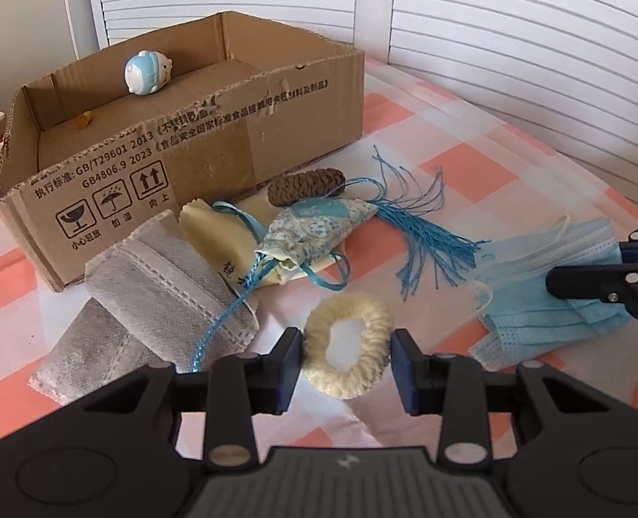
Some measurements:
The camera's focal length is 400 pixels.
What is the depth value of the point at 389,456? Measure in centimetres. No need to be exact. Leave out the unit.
6
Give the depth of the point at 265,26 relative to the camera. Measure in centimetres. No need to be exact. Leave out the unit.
34
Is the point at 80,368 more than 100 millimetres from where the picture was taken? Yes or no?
Yes.
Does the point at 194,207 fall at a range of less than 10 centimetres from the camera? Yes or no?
No.
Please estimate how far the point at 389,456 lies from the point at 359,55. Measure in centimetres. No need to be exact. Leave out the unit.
26
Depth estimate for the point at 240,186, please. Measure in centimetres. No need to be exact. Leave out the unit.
26
